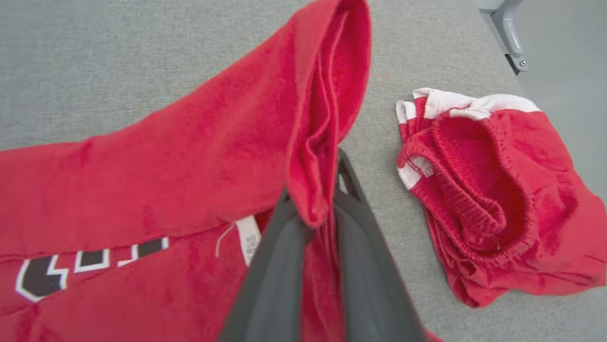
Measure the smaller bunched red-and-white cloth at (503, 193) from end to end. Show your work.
Real span ~ 15.7 cm
Opposite edges: (458, 94), (549, 295)
Span in the image = sqrt((549 - 458)**2 + (295 - 94)**2) = 221 px
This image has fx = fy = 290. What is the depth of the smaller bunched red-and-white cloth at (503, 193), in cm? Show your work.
Distance = focal length * real span / span in the image = 290 * 15.7 / 221 = 20.6 cm
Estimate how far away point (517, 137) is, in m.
0.218
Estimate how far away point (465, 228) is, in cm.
18.9
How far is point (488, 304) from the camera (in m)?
0.186
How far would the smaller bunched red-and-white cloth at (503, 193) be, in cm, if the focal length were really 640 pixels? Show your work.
Distance = focal length * real span / span in the image = 640 * 15.7 / 221 = 45.5 cm
